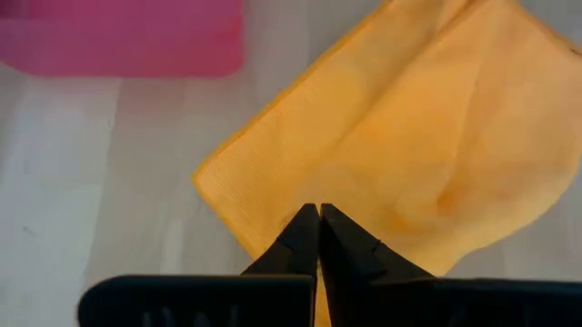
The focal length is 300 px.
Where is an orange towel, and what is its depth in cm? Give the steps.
Pixel: (421, 133)
Opposite edges: (328, 52), (490, 242)
Size in pixels = sqrt((490 - 328)**2 + (242 - 52)**2) = 250 px
True size ~ 18.0 cm
Distance = focal length * true size / size in pixels = 300 * 18.0 / 250 = 21.6 cm
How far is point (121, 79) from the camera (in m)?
0.22
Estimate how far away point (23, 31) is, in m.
0.18
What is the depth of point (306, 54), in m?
0.23
